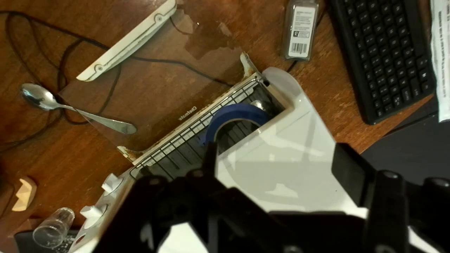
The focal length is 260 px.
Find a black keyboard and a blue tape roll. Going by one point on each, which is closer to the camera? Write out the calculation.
Black keyboard: pixel (378, 27), depth ≈ 43.0 cm
Blue tape roll: pixel (238, 111), depth ≈ 37.7 cm
Comparison: 37.7 < 43.0
Closer to the camera: blue tape roll
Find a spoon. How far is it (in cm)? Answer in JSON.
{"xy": [36, 94], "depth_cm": 43.6}
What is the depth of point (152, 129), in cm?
47.8
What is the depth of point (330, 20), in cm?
43.7
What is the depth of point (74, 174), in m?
0.50
